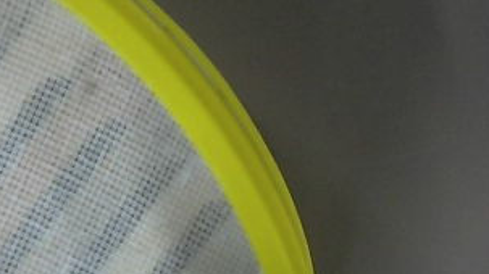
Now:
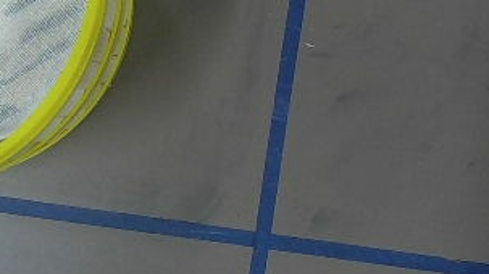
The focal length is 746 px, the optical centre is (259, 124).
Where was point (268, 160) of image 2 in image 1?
out of view
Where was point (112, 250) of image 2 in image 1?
out of view
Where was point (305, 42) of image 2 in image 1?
out of view
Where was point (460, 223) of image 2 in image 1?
out of view
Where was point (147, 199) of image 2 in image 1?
out of view
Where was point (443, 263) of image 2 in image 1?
out of view
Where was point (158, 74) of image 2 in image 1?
out of view
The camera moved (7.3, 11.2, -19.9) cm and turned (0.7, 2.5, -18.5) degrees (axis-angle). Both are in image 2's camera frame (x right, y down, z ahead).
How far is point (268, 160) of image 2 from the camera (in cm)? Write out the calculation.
Match in image 1: out of view, so can't triangulate
Estimated depth ≈ 46.4 cm
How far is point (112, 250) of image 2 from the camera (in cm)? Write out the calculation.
Match in image 1: out of view, so can't triangulate
Estimated depth ≈ 46.0 cm
